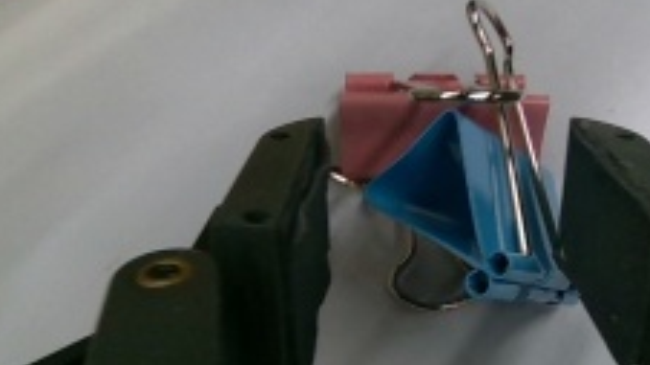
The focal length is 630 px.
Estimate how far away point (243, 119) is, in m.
0.146
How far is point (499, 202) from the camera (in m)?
0.089
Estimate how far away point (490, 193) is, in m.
0.089
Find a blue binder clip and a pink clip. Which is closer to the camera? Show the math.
Blue binder clip: at (467, 185), depth ≈ 9.0 cm
Pink clip: at (386, 119), depth ≈ 11.8 cm
Depths: 9.0 < 11.8
Closer: blue binder clip
